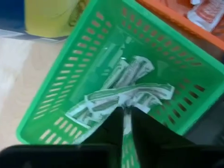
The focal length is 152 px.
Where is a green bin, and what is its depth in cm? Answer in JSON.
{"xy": [87, 55], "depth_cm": 15.1}
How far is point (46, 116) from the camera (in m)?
0.160
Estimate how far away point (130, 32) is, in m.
0.147
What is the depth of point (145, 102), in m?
0.150
